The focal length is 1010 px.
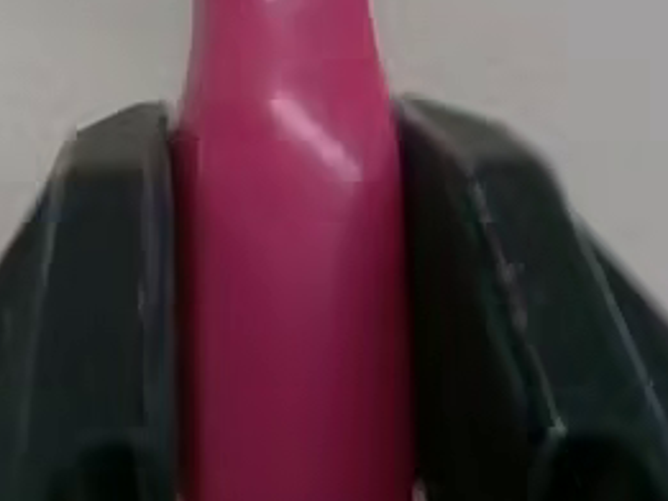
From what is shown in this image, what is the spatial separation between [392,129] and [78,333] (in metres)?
0.04

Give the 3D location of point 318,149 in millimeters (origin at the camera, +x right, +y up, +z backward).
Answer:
(-1, 8, -81)

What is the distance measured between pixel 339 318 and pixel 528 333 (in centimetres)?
1.9

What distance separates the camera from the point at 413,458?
0.08 meters

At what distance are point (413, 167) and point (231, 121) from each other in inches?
0.60

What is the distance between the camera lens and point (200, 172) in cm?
8.2

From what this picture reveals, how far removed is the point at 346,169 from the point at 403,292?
0.01 meters

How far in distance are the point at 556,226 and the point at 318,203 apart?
19 millimetres

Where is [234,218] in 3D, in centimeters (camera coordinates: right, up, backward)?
(-0.8, 0.3, -7.9)

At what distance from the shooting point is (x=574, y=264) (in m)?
0.07

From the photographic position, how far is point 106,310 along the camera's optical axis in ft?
0.20

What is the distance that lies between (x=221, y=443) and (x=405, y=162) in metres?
0.03

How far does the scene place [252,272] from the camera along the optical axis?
0.255ft

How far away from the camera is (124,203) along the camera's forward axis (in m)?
0.07

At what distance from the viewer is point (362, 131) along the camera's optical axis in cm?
8.3

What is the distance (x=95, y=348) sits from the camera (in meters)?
0.06

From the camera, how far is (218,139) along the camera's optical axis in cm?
8.2

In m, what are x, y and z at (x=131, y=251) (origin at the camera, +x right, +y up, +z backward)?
(-0.013, 0.000, -0.066)
